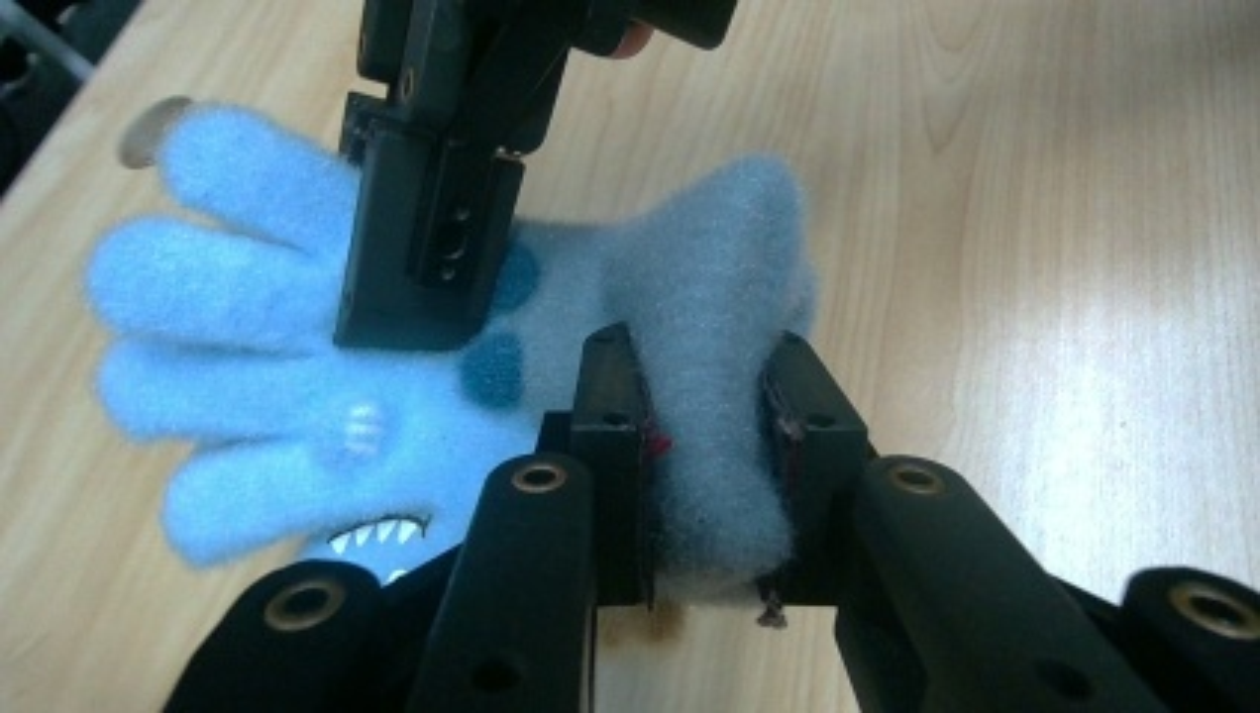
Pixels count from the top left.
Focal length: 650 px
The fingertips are 9 centimeters off the table.
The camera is 19 centimeters above the table.
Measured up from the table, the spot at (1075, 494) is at 0 centimeters.
